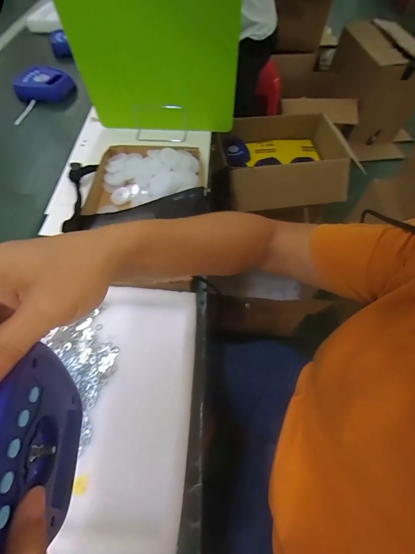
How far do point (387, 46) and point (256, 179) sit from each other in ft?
3.677

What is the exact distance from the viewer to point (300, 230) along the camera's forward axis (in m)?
0.380

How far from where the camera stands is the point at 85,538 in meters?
0.314

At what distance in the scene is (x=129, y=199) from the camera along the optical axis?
0.633 meters

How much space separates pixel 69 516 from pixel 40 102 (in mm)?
1118

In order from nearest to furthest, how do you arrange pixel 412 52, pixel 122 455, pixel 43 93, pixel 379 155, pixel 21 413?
pixel 21 413
pixel 122 455
pixel 43 93
pixel 412 52
pixel 379 155

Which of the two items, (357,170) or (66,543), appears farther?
(357,170)

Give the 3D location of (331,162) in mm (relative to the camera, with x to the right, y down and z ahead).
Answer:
(549, -505, 1148)

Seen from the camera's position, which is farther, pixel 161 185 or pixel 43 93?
pixel 43 93

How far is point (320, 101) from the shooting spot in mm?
1472

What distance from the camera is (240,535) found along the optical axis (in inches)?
18.53

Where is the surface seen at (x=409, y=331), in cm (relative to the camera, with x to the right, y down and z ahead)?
(19.7, 5.3, 25.3)

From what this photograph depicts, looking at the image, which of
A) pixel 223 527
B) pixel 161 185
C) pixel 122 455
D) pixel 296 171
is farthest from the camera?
pixel 296 171

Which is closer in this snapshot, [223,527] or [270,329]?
[223,527]

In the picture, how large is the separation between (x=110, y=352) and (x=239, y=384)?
0.300 metres

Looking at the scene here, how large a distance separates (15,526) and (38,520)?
13mm

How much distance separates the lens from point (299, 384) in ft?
1.592

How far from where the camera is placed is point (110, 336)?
1.539 feet

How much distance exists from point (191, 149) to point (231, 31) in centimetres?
24.4

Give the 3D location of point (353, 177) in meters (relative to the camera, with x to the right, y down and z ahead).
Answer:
(0.703, -0.476, 1.246)

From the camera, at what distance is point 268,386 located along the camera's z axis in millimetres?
578

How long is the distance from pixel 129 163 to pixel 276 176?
773 mm

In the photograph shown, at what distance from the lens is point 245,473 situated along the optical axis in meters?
0.524
